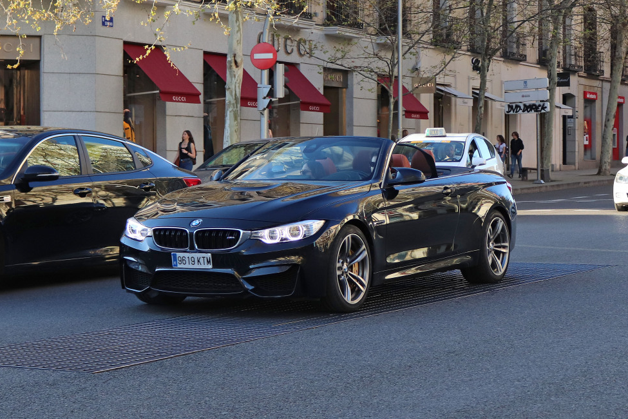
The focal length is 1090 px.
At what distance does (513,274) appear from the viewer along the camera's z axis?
11.2 m

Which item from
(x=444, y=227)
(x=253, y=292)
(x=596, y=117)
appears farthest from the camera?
(x=596, y=117)

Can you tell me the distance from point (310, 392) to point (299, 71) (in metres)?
27.7

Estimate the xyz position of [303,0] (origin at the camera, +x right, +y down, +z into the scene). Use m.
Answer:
(-0.29, -5.92, 30.97)

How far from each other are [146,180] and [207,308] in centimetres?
306

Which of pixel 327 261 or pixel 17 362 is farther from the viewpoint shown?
pixel 327 261

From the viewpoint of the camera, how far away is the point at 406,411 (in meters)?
5.21

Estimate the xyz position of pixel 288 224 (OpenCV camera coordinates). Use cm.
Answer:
(-19, 11, 806)

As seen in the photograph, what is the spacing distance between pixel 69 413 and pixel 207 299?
4.15 metres

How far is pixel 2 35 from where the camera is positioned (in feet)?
81.6

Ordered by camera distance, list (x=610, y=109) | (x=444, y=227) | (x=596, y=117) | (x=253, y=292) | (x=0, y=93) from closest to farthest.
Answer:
(x=253, y=292)
(x=444, y=227)
(x=0, y=93)
(x=610, y=109)
(x=596, y=117)

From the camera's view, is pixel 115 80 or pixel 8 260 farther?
pixel 115 80

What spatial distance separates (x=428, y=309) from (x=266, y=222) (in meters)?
1.60

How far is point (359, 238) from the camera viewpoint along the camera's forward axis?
8.56 meters

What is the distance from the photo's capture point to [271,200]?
8379 mm

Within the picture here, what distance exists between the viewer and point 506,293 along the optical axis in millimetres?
9697

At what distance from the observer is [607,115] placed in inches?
1794

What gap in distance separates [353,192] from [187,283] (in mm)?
1533

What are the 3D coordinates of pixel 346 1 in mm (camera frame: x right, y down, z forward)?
(989, -6386, 33522)

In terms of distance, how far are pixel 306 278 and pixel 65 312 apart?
2069mm

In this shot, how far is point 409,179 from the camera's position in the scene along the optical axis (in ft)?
29.7

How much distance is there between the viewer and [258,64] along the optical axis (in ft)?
71.2

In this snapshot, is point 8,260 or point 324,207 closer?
point 324,207
